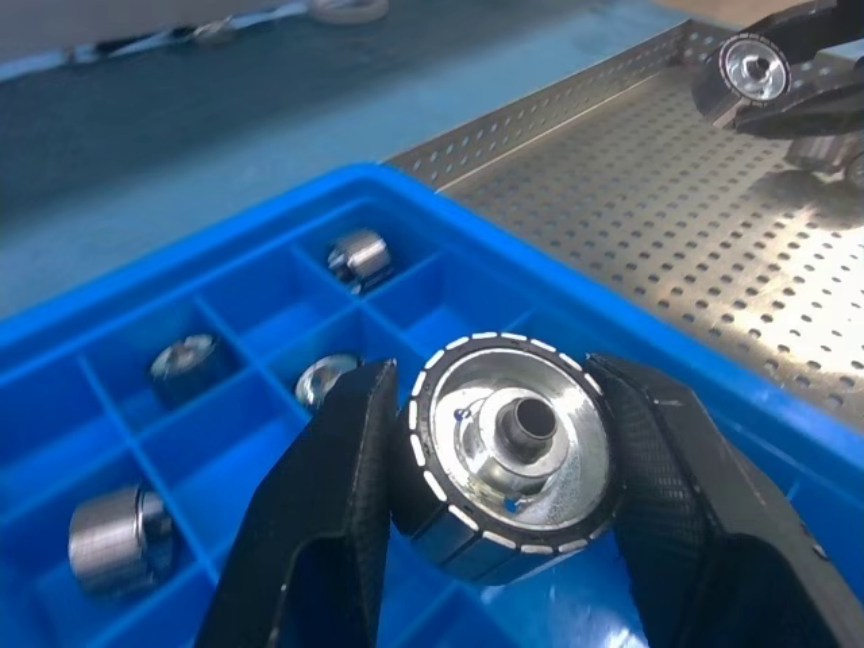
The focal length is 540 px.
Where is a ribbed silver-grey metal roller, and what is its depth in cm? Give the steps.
Location: (505, 486)
Edge pixels: (477, 333), (520, 575)
Apparent size = √((520 − 477)² + (575 − 333)²) = 246 px
True size ≈ 4.0 cm
Distance from the camera = focal length × true size ÷ apparent size = 540 × 4.0 ÷ 246 = 8.8 cm
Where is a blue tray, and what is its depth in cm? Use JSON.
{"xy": [85, 428], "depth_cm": 21.6}
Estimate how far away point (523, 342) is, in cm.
9.9
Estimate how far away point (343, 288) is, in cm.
24.2
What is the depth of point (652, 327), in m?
0.194
